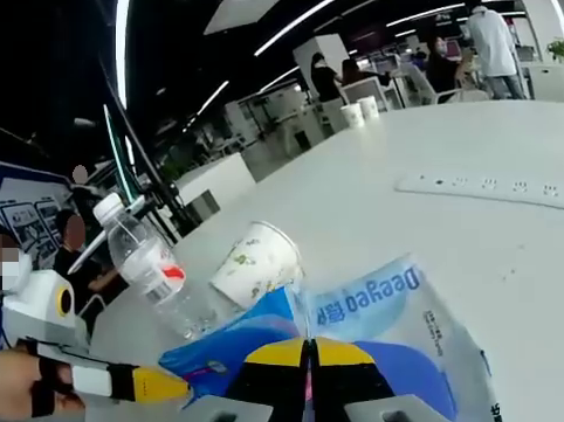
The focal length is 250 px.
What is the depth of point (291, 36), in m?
4.181
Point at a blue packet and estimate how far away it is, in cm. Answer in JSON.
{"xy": [218, 351], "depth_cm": 15.5}
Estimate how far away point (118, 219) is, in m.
0.182
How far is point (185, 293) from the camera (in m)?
0.222
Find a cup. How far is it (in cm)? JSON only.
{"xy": [258, 264], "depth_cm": 22.5}
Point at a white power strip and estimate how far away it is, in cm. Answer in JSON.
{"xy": [499, 189], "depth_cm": 22.4}
